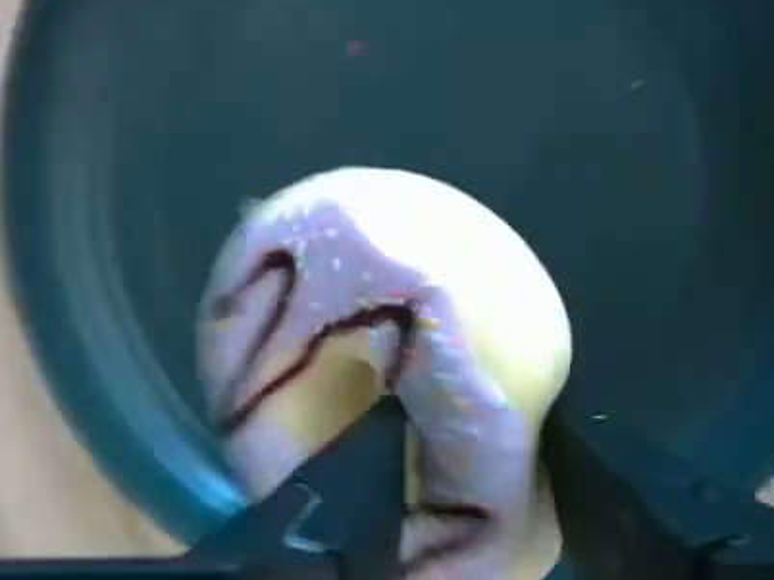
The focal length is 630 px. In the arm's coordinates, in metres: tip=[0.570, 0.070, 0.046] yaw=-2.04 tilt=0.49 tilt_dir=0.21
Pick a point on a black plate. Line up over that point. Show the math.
Black plate: pixel (672, 116)
Going straight down, the gripper lands at: (487, 432)
Error right in the picture ~ 0.033 m
Error up in the picture ~ 0.064 m
Picture right, in the arm's axes = (cos(yaw), sin(yaw)) = (cos(-2.04), sin(-2.04)) = (-0.452, -0.892)
Picture up, in the arm's axes = (-sin(yaw), cos(yaw)) = (0.892, -0.452)
Move = error right * picture right + error up * picture up = 0.033 * (-0.452, -0.892) + 0.064 * (0.892, -0.452) = (0.042, -0.058) m
New position = tip + move = (0.570, 0.070) + (0.042, -0.058) = (0.612, 0.012) m
Distance to move = sqrt(0.042**2 + (-0.058)**2) = 0.072 m
Lined up before moving (within 0.02 m)? 0.072 >= 0.02, so no
